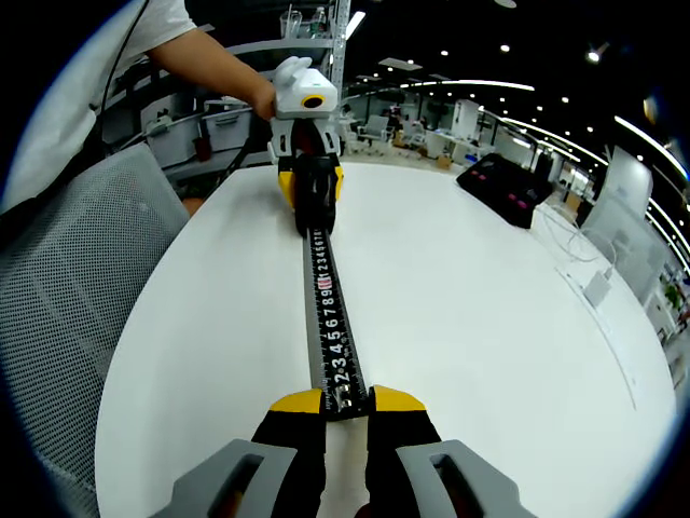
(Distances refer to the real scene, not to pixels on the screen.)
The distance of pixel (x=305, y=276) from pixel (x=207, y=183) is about one hundred forty centimetres.
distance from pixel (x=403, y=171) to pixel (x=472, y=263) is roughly thirty-seven centimetres
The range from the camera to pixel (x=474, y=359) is fifteen centimetres.
